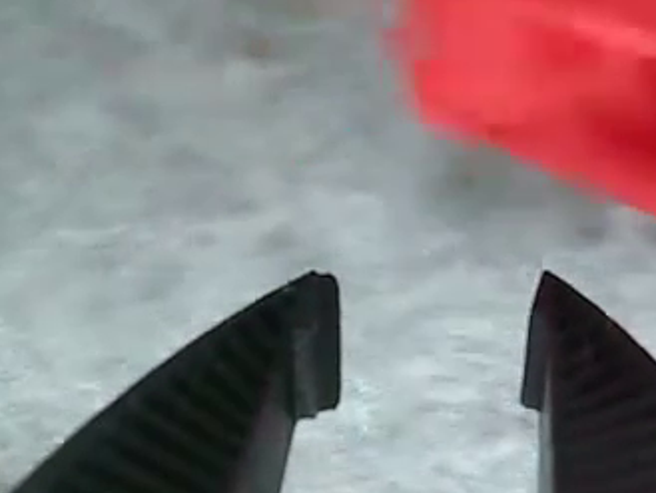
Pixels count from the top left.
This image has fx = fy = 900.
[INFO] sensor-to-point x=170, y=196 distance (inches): 5.9
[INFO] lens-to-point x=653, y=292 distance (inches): 5.9
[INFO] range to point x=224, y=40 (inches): 5.1
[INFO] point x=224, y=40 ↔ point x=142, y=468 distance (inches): 2.4
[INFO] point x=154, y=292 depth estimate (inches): 6.5
